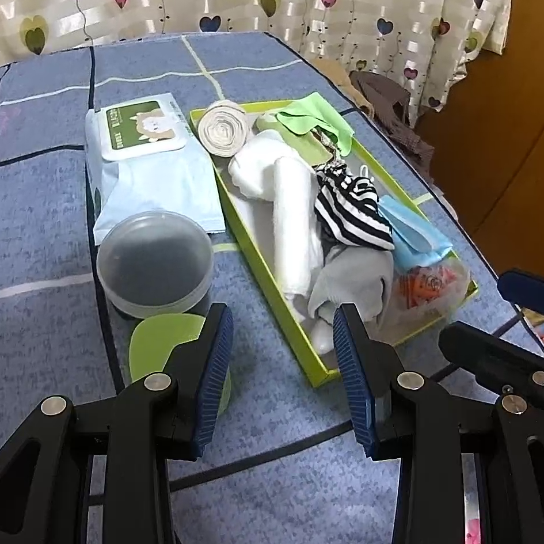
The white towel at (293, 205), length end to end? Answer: About 10.1 cm
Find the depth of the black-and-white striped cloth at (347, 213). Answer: About 23.5 cm
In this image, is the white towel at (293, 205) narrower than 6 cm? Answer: Yes
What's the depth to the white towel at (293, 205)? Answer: About 25.2 cm
